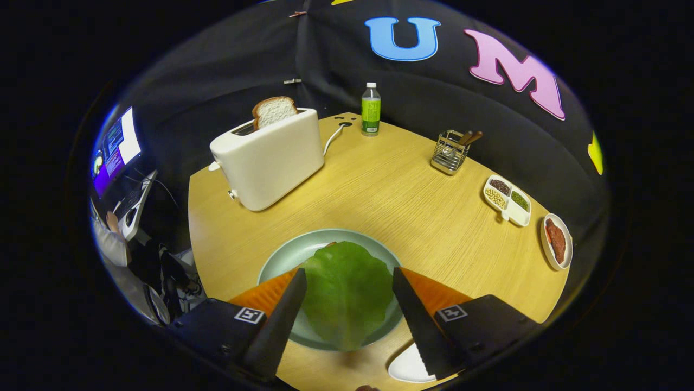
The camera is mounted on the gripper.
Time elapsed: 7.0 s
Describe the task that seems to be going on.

The gripper seems to be handling a green leaf over a plate, perhaps to make a sandwich.

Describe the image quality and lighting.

The fisheye view is well lit at the table and fairly clear, with dark surroundings and black edges.

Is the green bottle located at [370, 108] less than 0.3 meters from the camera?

Nope.

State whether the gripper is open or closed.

Partly open

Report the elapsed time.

7.0 s

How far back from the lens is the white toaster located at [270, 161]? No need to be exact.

0.27 meters.

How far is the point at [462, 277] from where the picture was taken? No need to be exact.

0.21 meters.

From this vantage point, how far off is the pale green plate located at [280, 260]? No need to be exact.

0.22 meters.

